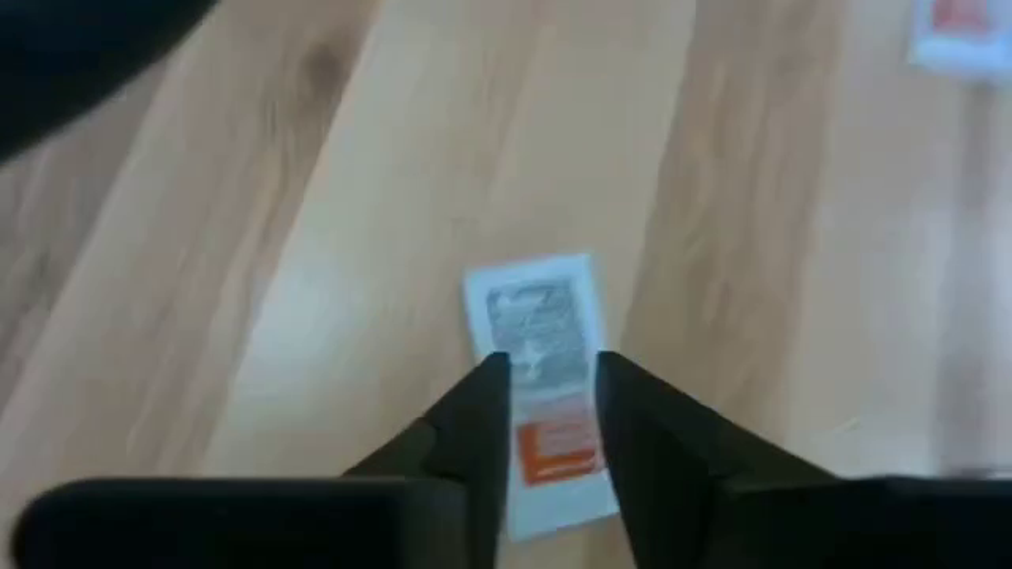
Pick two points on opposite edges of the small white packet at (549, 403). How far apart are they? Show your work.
Real span ~ 6.6 cm
Edge pixels: (525, 263), (571, 526)
Span in the image = sqrt((571 - 525)**2 + (526 - 263)**2) = 267 px
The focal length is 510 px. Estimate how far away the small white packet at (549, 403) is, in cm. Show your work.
Distance = focal length * real span / span in the image = 510 * 6.6 / 267 = 12.6 cm
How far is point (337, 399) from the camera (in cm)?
12.2
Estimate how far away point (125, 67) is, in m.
0.131
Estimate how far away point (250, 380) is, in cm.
12.1
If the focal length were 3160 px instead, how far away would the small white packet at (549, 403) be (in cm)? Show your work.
Distance = focal length * real span / span in the image = 3160 * 6.6 / 267 = 78.1 cm
